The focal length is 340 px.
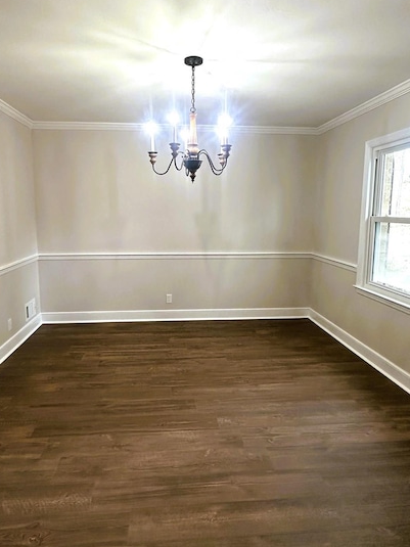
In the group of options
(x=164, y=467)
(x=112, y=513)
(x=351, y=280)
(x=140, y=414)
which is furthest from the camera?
(x=351, y=280)

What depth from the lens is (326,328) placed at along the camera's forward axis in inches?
168

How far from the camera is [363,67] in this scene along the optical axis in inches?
97.9

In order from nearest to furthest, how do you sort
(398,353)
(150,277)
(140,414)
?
(140,414) < (398,353) < (150,277)

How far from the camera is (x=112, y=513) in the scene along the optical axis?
170 cm

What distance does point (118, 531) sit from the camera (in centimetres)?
161

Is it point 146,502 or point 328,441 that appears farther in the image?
point 328,441

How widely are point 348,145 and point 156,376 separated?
3111 mm

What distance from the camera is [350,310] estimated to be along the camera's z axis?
375 centimetres

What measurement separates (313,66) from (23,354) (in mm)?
3677

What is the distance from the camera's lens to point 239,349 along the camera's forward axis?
364cm

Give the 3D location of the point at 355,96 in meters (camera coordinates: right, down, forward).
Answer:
(1.38, -1.65, 3.13)

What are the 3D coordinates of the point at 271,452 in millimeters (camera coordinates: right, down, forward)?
(397, 1085, 2156)

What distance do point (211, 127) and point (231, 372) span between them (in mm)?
2872

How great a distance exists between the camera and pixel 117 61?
2293 millimetres

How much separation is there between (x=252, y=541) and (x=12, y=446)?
4.99 ft

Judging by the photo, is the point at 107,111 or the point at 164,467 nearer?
the point at 164,467

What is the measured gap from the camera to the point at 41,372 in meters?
3.06

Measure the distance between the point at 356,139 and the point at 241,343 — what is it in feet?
8.10

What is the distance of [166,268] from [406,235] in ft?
8.83

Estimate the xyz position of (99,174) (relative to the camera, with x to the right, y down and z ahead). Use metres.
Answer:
(-1.32, -1.25, 4.10)

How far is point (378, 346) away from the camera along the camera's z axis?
3286 mm

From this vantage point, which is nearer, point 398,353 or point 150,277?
point 398,353
